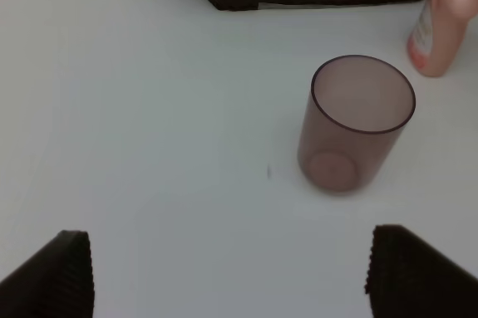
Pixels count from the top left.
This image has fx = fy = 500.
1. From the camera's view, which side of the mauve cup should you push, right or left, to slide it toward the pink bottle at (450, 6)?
left
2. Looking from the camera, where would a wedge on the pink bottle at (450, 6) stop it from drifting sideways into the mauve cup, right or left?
left
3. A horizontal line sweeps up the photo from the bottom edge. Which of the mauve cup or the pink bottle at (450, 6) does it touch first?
the mauve cup
